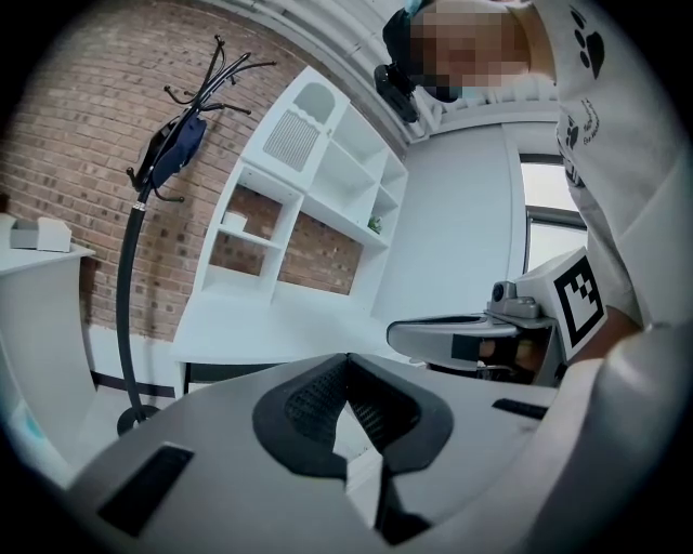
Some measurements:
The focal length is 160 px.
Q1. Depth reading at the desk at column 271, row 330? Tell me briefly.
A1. Close to 17.3 inches.

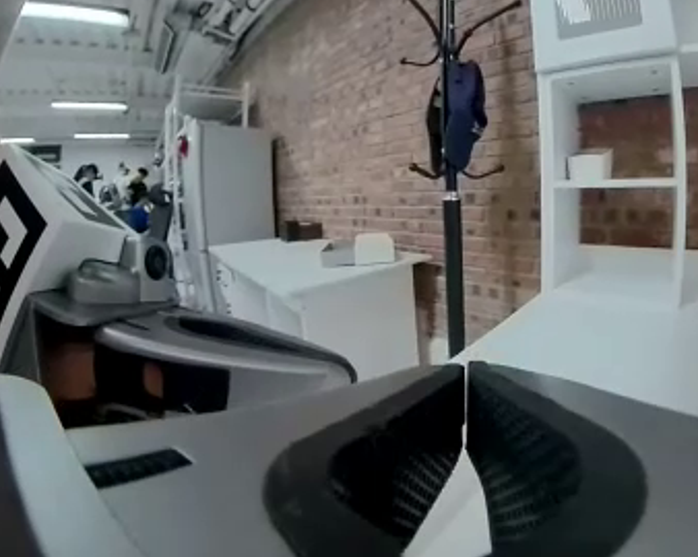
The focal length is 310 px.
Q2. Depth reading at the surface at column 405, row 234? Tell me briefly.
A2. Close to 50.8 inches.

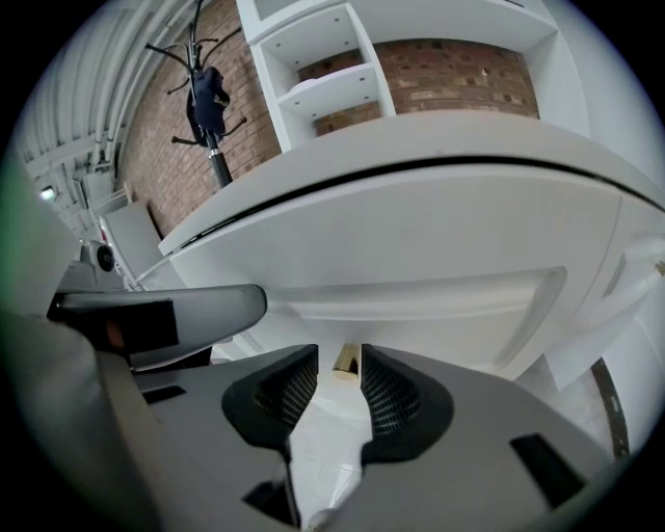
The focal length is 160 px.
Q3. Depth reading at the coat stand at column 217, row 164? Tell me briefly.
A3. Close to 15.5 inches.

